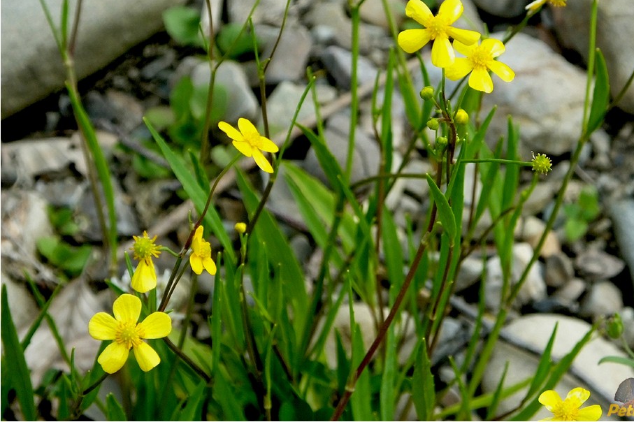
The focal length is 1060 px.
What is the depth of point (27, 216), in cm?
33.4
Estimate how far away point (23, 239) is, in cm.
32.8
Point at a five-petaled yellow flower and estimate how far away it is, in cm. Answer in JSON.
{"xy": [436, 30], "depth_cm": 20.9}
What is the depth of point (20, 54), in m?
0.36
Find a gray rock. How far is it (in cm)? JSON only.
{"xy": [533, 345], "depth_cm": 32.0}
